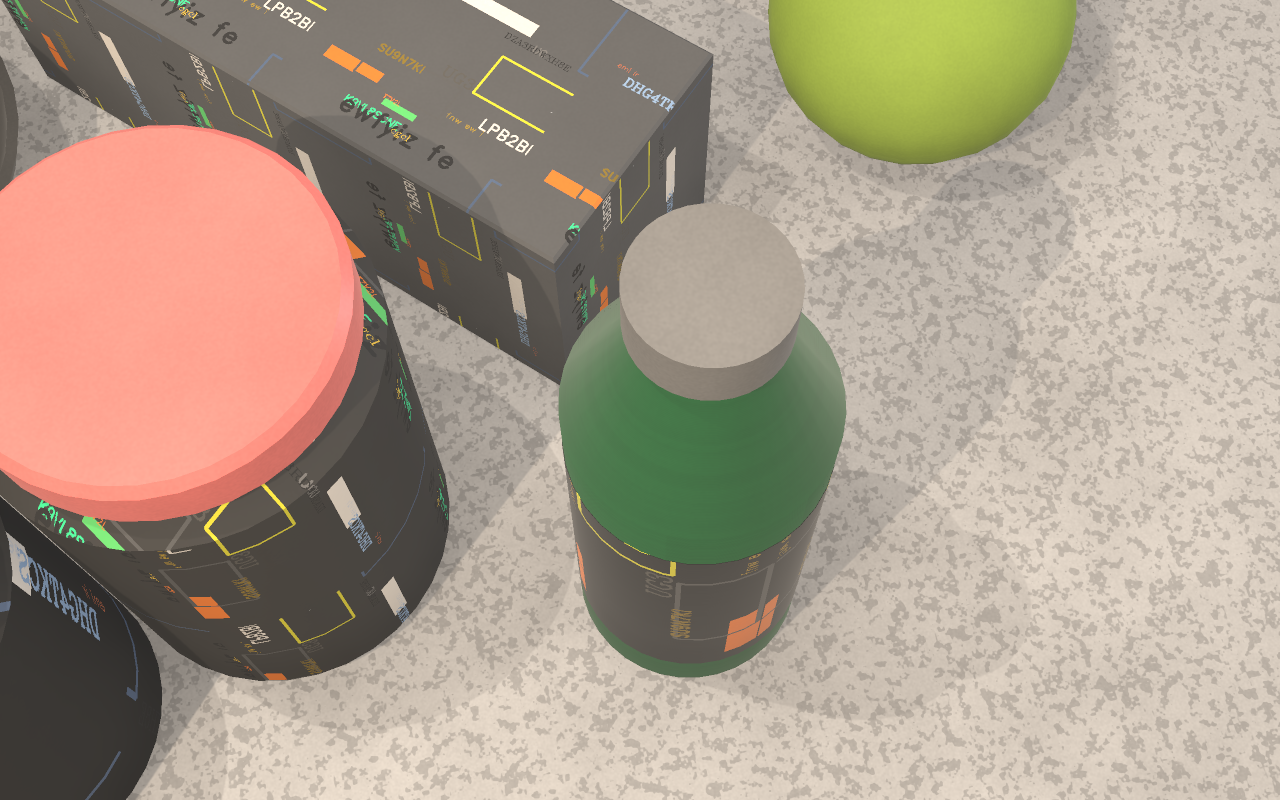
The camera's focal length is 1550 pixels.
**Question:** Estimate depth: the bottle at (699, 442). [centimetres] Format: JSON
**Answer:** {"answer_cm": 26.8}

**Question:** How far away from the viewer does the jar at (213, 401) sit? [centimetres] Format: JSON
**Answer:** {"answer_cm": 27.4}

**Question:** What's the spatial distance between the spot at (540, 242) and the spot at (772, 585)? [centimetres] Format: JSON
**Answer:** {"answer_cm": 9.3}

